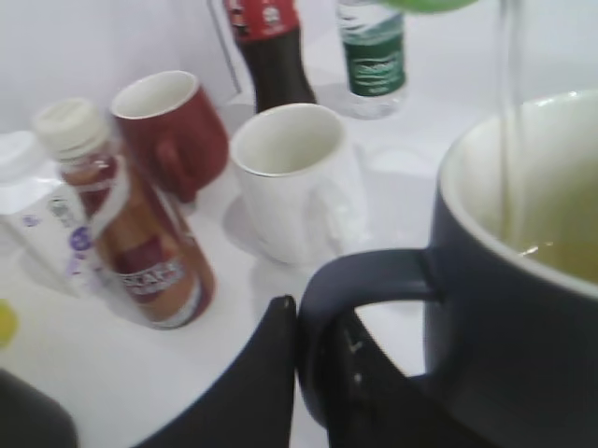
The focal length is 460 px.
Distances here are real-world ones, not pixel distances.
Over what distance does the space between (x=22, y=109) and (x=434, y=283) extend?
0.41 meters

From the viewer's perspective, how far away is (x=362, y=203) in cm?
32.7

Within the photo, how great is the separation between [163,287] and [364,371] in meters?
0.23

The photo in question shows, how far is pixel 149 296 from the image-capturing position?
11.62 inches

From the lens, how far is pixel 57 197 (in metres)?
0.32

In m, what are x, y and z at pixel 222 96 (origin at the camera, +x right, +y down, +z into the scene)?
(-0.093, -0.136, 0.559)

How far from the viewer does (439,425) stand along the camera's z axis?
0.216 ft

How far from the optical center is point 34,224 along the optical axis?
1.025 feet

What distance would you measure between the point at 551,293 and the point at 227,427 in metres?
0.05

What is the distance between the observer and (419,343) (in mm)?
279

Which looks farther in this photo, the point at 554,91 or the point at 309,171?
the point at 554,91

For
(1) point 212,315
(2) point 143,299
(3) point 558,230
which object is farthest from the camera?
(1) point 212,315

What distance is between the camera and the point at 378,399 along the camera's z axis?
73 mm

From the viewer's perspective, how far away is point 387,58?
43.0 cm

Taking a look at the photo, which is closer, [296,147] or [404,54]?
[296,147]

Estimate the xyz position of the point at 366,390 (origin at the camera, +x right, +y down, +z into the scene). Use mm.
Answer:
(11, 30, 76)

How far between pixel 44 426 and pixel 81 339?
0.09 m

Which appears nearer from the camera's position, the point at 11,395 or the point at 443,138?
the point at 11,395

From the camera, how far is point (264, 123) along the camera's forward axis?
13.68 inches

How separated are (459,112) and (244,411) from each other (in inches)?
16.65

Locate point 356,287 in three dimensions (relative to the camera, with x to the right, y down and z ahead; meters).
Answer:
(0.011, 0.016, 0.090)

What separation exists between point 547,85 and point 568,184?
0.38 meters

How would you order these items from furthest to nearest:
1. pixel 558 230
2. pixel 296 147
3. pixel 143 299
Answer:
pixel 296 147 → pixel 143 299 → pixel 558 230
